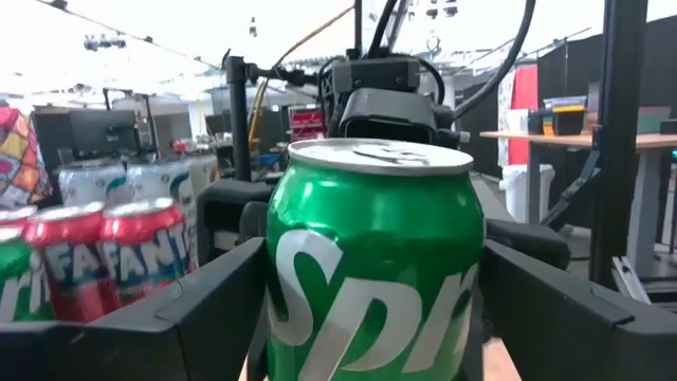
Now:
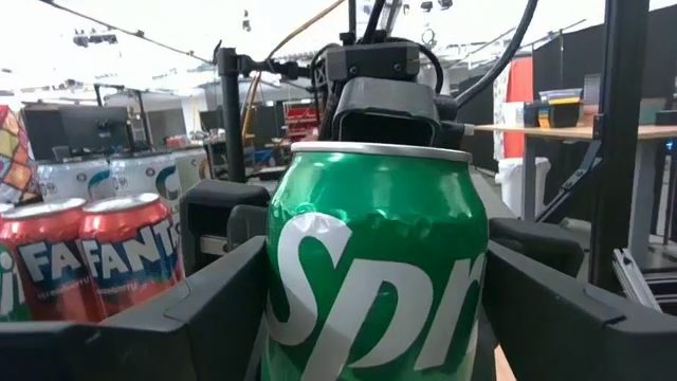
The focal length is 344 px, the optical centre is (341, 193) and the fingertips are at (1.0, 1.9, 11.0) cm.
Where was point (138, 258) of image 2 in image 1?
[153, 261]
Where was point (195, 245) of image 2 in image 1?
[209, 240]
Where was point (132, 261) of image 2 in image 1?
[148, 264]
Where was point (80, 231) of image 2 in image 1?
[101, 234]
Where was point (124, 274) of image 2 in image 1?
[140, 276]
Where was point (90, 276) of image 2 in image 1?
[109, 277]
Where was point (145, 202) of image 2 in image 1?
[161, 208]
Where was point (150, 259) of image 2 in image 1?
[165, 262]
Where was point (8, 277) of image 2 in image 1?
[37, 277]
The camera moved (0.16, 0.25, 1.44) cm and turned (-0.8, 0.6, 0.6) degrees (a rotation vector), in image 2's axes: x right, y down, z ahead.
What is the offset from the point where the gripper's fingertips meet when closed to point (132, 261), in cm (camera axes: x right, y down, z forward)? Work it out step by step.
Same point in image 1: (148, 264)
Lens distortion: small
With the camera's turn undone = (148, 264) rotated by (0.8, -0.6, -0.6) degrees = (145, 261)
Parallax in x = 145 - 132 = 13 px
Pixels from centre = 145 - 341 = -196 px
Depth = (focal length * move right - pixels from centre * move ahead) / parallax = (344 * 0.16 - (-196) * 1.44) / 13 = (55.04 - (-282.24)) / 13 = 337.28 / 13 = 25.9 cm
Right of the camera ~ -15.9 cm
Down from the camera ~ 5.2 cm
From the fingertips = (right, down, depth) - fingertips = (-15.9, 5.2, 25.9) - (1.0, 1.9, 11.0) = (-16.9, 3.3, 14.9) cm
If I closed now, would that point be between the fingertips? no
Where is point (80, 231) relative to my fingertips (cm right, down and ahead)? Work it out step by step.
Same point in image 1: (101, 234)
Lens distortion: small
With the camera's turn undone = (101, 234) rotated by (0.8, -0.6, -0.6) degrees = (96, 232)
Parallax in x = 96 - 80 = 16 px
Pixels from centre = 96 - 341 = -245 px
Depth = (focal length * move right - pixels from centre * move ahead) / parallax = (344 * 0.16 - (-245) * 1.44) / 16 = (55.04 - (-352.8)) / 16 = 407.84 / 16 = 25.5 cm
Right of the camera ~ -19.6 cm
Down from the camera ~ 2.8 cm
From the fingertips = (right, down, depth) - fingertips = (-19.6, 2.8, 25.5) - (1.0, 1.9, 11.0) = (-20.6, 0.9, 14.5) cm
If I closed now, would that point be between the fingertips? no
